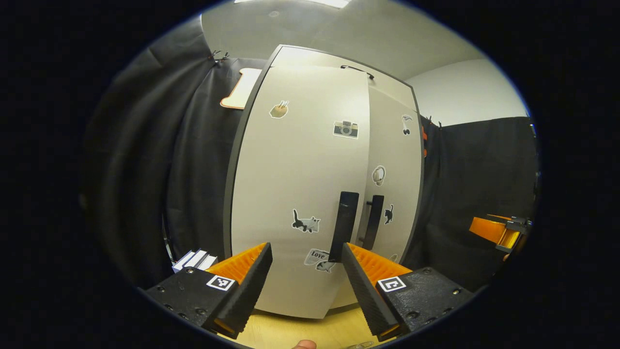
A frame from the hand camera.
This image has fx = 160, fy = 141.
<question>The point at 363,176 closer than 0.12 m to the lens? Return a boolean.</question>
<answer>false</answer>
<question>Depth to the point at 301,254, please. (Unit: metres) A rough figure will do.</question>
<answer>It's 0.28 m away.</answer>
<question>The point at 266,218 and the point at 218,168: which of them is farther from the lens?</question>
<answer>The more distant is the point at 218,168.</answer>
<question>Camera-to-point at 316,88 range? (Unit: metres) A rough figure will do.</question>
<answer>0.30 m or so.</answer>
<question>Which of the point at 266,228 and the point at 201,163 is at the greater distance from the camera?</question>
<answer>The point at 201,163 is the more distant one.</answer>
